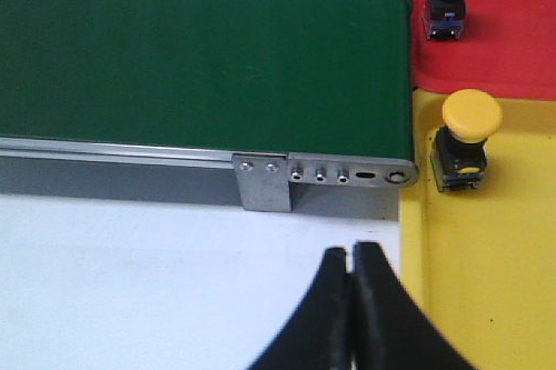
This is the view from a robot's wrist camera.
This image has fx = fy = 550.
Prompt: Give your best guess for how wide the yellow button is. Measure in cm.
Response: 3.6

